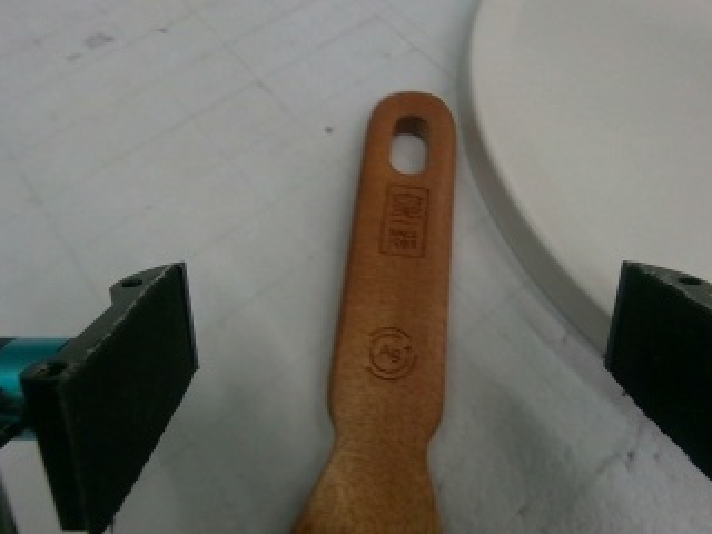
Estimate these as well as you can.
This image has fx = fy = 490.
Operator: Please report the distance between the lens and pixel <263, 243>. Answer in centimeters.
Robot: 12.3 centimeters from the camera.
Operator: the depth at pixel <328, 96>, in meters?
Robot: About 0.144 meters.
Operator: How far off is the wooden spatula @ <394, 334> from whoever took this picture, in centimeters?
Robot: The camera is 10.5 centimeters from the wooden spatula @ <394, 334>.
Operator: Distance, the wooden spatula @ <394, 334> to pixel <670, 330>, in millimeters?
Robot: ~50 millimeters
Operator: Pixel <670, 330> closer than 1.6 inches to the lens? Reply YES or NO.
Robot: NO.
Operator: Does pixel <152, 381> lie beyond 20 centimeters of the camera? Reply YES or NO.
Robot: NO.
